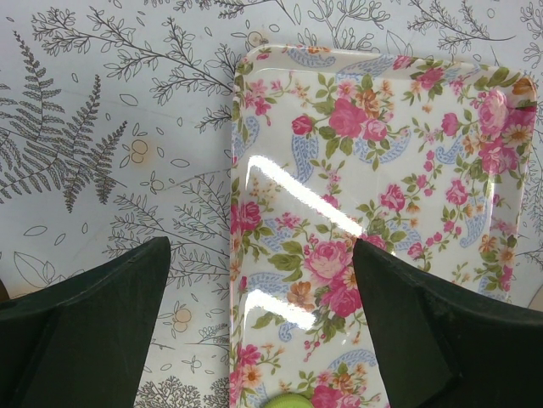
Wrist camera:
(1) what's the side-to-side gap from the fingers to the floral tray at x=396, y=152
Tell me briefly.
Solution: Estimate: 9.1 cm right.
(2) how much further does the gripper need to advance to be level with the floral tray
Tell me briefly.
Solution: About 9.2 cm along the axis.
